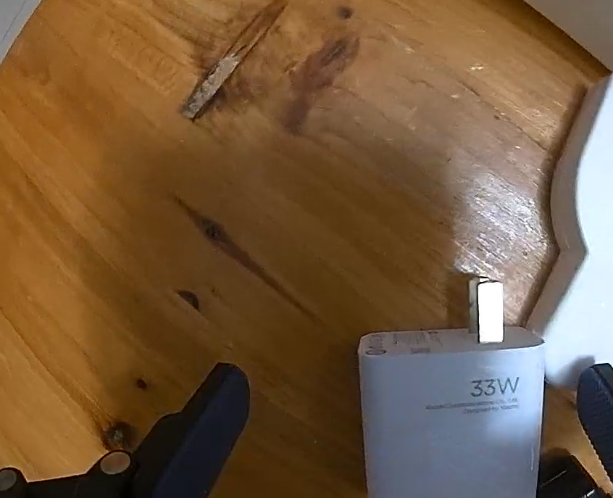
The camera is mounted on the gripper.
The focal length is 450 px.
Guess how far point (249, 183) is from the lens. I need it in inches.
About 4.9 inches
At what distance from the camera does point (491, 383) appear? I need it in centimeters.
About 8.8 centimeters
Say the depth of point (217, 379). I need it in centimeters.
About 10.2 centimeters
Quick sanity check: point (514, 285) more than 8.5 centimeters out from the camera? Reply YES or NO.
YES
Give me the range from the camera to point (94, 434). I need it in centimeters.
About 13.5 centimeters
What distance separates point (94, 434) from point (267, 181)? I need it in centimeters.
About 10.6 centimeters
